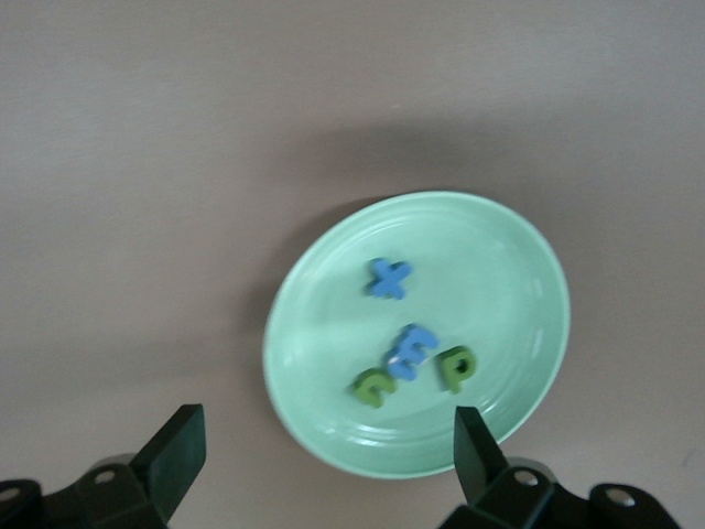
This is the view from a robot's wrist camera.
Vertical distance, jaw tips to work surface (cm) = 12.3
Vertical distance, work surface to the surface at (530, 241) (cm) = 2.6
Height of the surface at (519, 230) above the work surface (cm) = 2.5
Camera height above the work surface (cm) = 26.1
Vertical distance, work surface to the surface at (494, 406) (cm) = 1.5
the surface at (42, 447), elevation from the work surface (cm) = 0.0
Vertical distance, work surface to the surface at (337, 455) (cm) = 2.4
